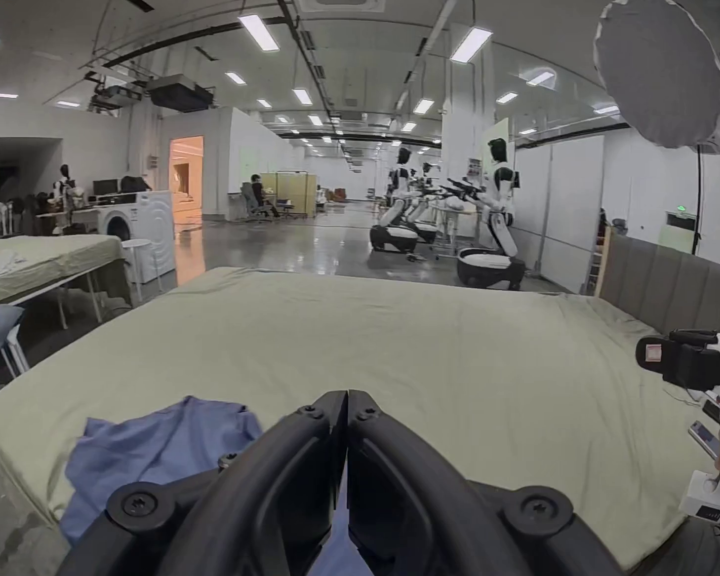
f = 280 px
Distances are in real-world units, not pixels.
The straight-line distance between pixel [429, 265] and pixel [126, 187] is 3.7 m.
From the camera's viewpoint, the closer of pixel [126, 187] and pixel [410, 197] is pixel [126, 187].
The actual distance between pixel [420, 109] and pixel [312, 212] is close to 4.3 m.
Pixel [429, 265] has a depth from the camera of 3.6 m.
